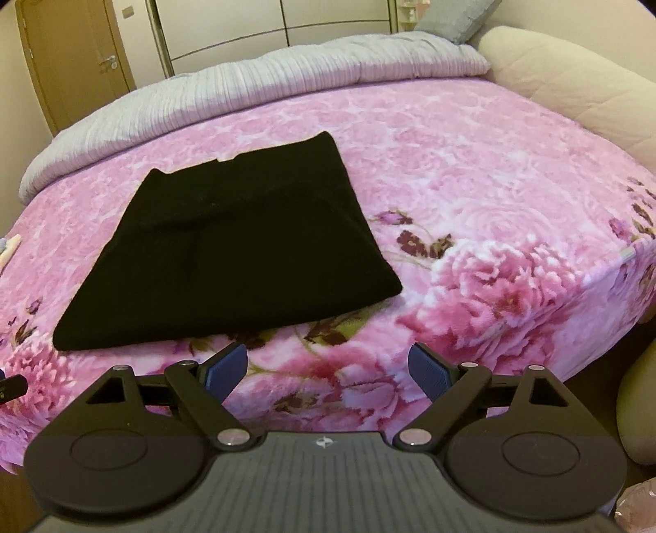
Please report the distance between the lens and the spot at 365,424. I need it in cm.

Approximately 29.0 cm.

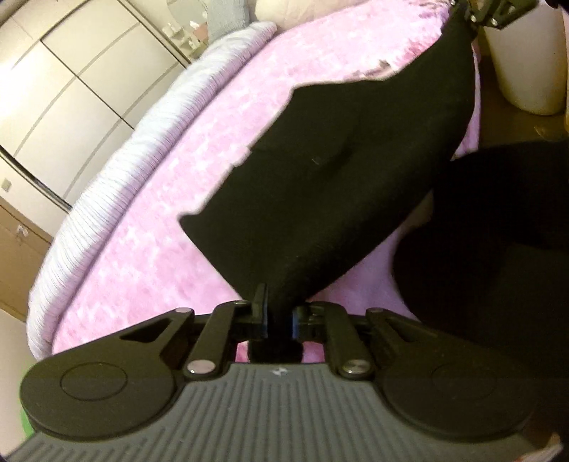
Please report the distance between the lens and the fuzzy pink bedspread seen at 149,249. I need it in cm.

Approximately 58.9 cm.

